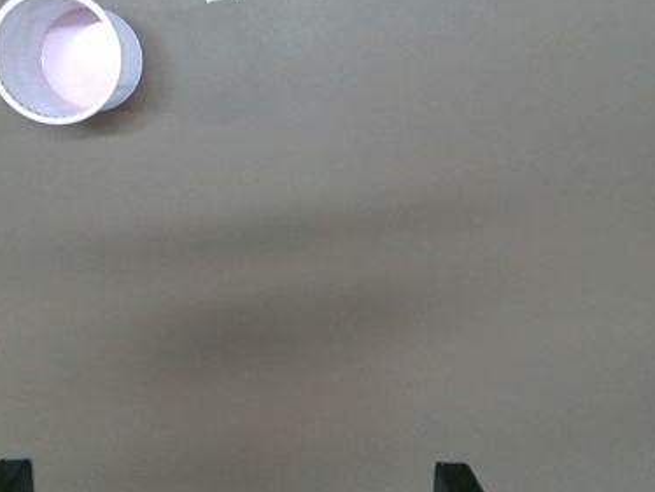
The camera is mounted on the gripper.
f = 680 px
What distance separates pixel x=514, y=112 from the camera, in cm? approx. 56.9 centimetres
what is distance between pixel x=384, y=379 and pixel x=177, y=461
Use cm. approx. 20.4 centimetres
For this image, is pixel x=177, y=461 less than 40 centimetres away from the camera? no
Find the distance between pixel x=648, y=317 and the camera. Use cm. approx. 62.5 centimetres
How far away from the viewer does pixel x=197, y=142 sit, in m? approx. 0.552 metres
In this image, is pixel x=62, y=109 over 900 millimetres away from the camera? no
